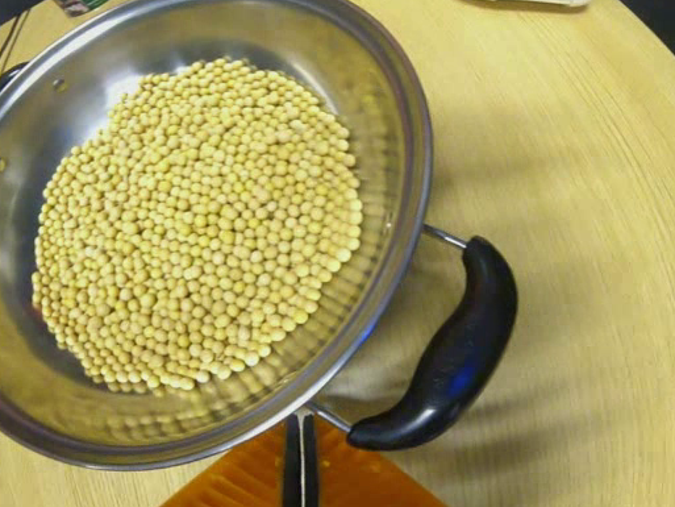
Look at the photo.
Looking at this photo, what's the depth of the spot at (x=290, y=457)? ~11 cm
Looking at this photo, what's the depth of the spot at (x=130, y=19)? ~19 cm
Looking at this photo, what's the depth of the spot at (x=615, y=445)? ~14 cm
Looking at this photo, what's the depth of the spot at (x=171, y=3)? ~19 cm
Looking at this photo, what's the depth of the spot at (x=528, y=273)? ~18 cm
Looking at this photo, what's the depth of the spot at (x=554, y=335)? ~17 cm
